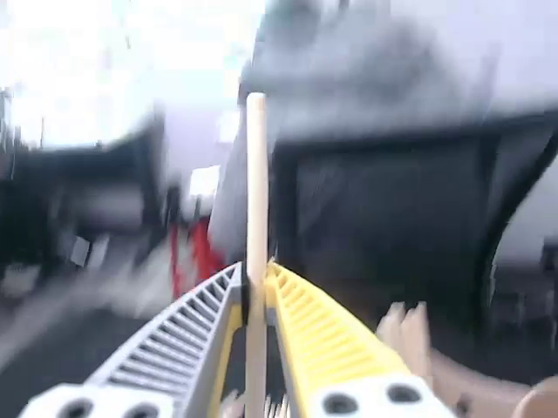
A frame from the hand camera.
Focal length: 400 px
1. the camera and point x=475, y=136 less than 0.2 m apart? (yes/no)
no
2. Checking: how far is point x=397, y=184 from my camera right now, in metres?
0.578 m or so.
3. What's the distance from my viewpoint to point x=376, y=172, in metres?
About 0.576 m.
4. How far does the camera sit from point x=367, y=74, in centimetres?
Point x=367, y=74 sits about 62.2 cm away.
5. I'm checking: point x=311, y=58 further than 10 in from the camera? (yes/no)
yes
